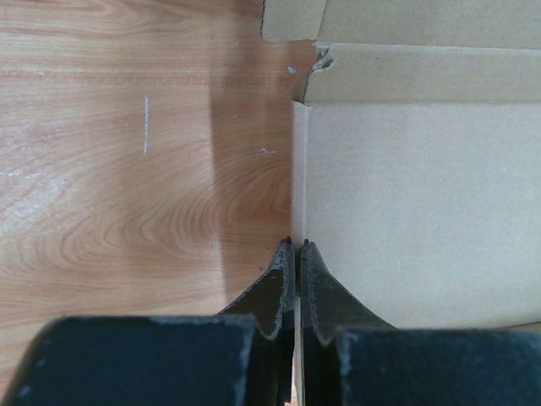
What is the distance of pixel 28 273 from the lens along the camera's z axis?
0.495ft

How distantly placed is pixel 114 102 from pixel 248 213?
0.075 meters

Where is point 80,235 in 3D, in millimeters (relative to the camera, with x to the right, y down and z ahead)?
(-77, 13, 155)

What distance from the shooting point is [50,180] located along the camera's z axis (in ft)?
0.481

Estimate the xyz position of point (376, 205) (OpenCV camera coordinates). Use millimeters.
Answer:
(51, 1, 171)

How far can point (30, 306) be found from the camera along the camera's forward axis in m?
0.154

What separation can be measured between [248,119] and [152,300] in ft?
0.309

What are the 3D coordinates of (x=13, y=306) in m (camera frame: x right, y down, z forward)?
(-0.101, 0.041, 0.151)

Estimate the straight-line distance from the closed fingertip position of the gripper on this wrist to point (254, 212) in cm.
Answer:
4.1

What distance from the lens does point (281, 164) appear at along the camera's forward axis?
0.183 meters

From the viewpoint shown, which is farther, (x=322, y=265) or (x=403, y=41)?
(x=403, y=41)

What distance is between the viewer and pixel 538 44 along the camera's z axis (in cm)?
15.4

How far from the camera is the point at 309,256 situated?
0.121 metres

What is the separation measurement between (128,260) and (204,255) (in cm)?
3.3

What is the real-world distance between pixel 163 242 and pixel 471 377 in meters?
0.153

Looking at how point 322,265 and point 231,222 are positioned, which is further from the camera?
point 231,222

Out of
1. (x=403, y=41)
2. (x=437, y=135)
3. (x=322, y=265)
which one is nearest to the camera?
(x=322, y=265)

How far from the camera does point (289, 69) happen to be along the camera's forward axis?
17.3 centimetres

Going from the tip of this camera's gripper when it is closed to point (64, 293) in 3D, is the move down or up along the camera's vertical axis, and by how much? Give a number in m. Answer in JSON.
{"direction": "down", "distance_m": 0.018}

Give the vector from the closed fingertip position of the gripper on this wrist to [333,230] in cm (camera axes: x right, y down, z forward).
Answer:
(1.8, -0.6, 2.1)

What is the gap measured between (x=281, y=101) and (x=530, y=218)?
0.149 meters

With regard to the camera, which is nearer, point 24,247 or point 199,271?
point 24,247

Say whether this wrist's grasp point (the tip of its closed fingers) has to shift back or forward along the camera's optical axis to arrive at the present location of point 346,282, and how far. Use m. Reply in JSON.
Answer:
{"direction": "forward", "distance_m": 0.030}

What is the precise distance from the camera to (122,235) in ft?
0.529

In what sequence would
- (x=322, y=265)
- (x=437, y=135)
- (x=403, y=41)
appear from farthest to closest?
(x=437, y=135) > (x=403, y=41) > (x=322, y=265)

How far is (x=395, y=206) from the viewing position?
0.172 metres
